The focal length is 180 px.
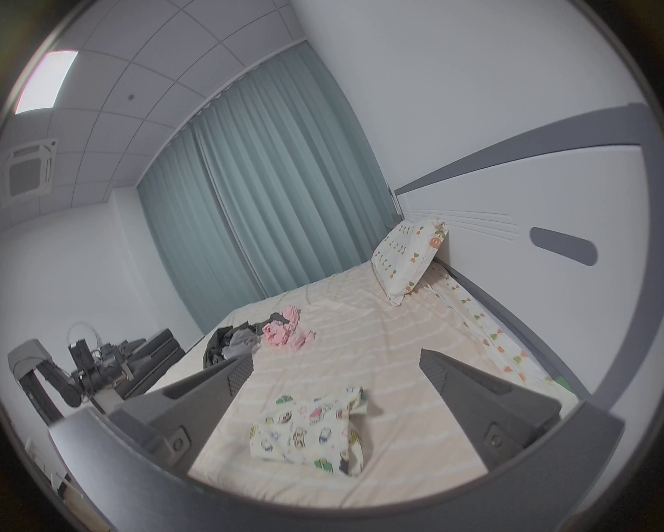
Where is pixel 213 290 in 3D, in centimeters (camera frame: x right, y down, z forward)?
(-162.5, 32.9, 217.3)

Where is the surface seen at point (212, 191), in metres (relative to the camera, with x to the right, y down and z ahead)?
(-1.393, -0.876, 1.770)

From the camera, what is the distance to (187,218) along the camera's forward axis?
6.255 feet

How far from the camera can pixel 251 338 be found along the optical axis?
0.893 m

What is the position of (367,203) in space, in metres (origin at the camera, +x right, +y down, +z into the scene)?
(0.344, -0.613, 1.673)

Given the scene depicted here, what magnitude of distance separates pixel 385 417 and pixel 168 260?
3247 mm

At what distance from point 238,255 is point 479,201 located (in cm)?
216.6

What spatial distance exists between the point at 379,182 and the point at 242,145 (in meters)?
1.501

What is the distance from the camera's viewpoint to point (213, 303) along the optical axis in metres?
2.237

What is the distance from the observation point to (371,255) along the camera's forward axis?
1839 millimetres

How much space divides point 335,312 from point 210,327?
2.519m

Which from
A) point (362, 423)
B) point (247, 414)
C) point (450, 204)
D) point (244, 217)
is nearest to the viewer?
point (362, 423)

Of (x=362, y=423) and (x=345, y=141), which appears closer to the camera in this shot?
(x=362, y=423)

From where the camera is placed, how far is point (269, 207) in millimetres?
1754

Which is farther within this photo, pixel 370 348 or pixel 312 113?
pixel 312 113

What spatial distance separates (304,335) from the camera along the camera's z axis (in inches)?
30.67

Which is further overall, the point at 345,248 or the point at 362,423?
the point at 345,248

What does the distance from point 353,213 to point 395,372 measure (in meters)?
1.501

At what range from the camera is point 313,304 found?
3.627 ft

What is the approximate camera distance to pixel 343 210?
1698mm

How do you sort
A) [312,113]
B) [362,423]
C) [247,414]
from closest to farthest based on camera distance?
[362,423] < [247,414] < [312,113]

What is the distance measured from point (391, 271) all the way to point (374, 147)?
1147 millimetres

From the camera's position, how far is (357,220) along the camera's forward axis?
1720 millimetres
